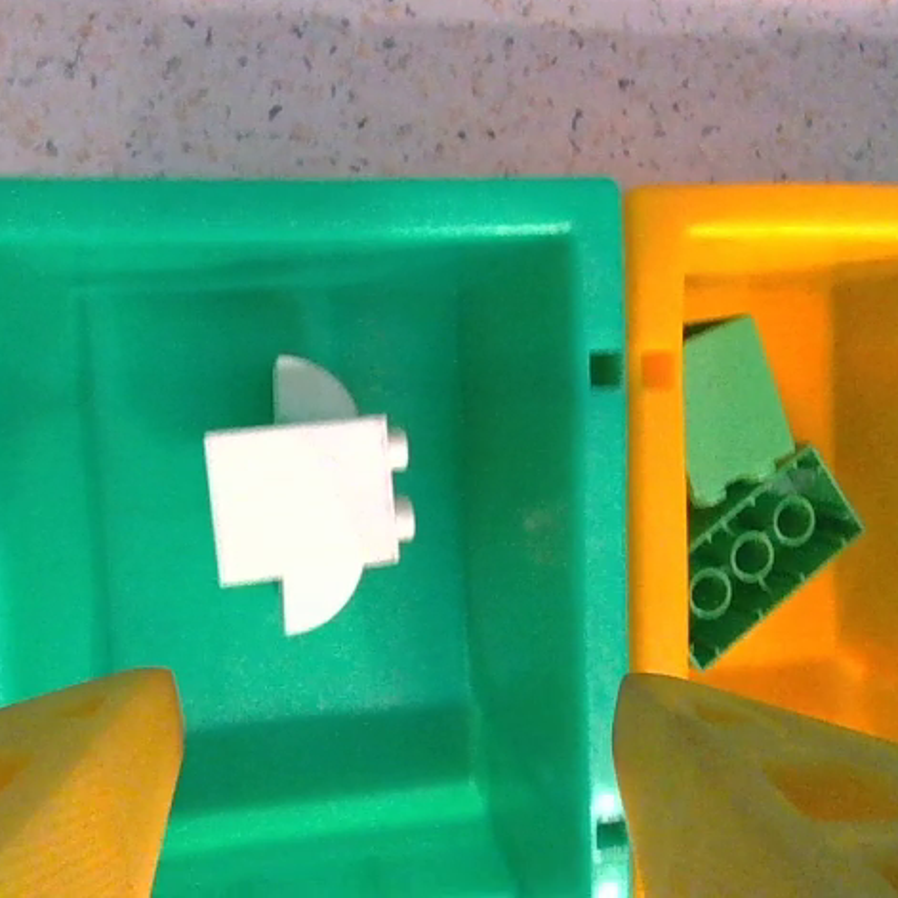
To steer the gripper toward the green container at <412, 746>, which vertical direction in the image is correct?
1: up
2: down
2
Between the white lego at <306, 511> and the yellow bin at <866, 283>, which sits closer to the robot's fingertips?
1: the white lego
2: the yellow bin
1
Keeping the green container at <412, 746> where it is, which way must the green brick at <773, 534> be moved to reach it, right or left?
1: left
2: right
1
Assuming the green brick at <773, 534> stays put, should the yellow bin at <866, 283> be carried down or up in the picture to reach it?
1: down
2: up
1
